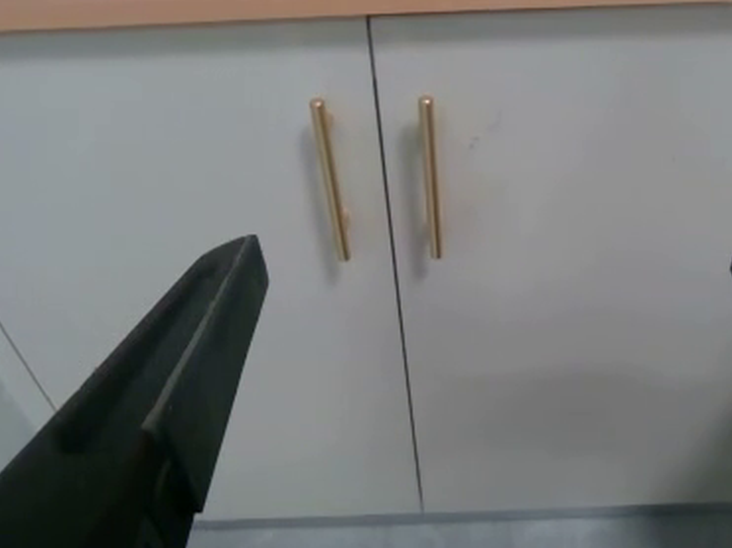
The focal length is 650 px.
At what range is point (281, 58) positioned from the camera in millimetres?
484

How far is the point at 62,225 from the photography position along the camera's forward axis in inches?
23.36

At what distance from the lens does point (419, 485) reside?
84.4 centimetres

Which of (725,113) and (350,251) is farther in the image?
(350,251)

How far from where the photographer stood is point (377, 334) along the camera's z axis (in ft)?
2.173

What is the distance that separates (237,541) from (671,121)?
0.868 meters

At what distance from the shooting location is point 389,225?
575 millimetres

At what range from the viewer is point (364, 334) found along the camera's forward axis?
66.3 centimetres

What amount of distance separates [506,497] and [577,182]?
50.3 cm

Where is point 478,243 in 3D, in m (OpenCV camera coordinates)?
(0.105, -0.029, 0.582)

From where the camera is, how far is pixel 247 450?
2.609ft

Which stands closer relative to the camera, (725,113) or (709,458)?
(725,113)

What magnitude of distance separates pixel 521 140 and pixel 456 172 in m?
0.060

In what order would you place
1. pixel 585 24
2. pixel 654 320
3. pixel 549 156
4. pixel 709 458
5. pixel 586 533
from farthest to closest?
pixel 586 533
pixel 709 458
pixel 654 320
pixel 549 156
pixel 585 24

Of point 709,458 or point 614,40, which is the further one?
point 709,458

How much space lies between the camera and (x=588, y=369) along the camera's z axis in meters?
0.682

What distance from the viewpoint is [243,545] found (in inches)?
39.49

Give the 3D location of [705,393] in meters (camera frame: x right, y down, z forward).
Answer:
(0.397, 0.140, 0.698)

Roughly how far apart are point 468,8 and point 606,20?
103mm

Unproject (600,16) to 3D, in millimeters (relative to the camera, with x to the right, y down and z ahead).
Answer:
(170, -187, 443)

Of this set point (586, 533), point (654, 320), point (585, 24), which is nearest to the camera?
point (585, 24)

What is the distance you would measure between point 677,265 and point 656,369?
0.150 metres

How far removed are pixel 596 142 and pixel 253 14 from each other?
281 mm
